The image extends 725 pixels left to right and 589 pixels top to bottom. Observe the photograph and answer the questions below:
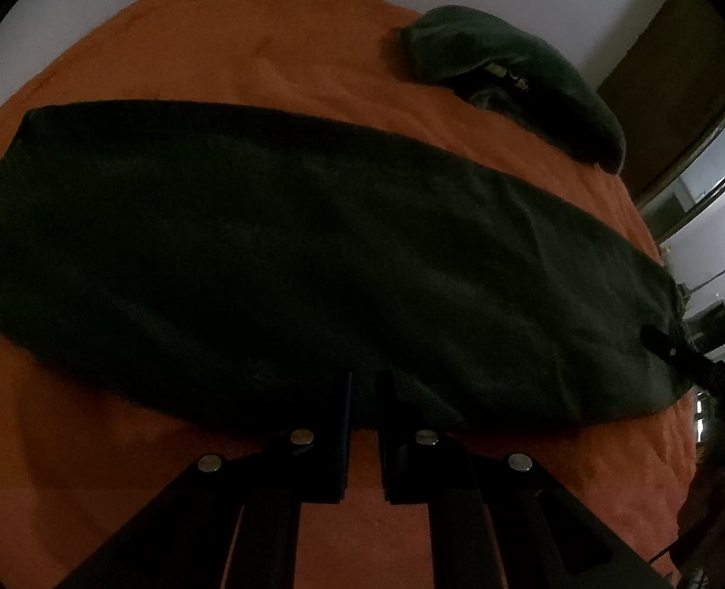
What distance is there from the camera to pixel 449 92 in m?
0.335

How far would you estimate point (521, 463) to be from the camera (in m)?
0.063

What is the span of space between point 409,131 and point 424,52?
0.184 m

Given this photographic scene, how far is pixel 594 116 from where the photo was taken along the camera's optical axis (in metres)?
0.317

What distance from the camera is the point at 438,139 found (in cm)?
27.5

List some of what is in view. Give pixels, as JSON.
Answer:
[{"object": "orange bedspread", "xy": [217, 37]}, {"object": "long dark green cloth", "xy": [316, 260]}, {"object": "dark door", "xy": [673, 62]}]

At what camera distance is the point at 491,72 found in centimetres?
31.0

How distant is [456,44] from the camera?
0.975 ft

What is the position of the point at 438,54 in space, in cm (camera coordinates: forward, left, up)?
(31.1, -10.2, 32.5)

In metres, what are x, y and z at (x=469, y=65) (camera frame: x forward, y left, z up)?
(0.297, -0.138, 0.298)

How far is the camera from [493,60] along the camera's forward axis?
11.53 inches

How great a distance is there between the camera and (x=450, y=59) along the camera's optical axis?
0.307 metres

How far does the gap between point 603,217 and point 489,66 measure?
0.268 m
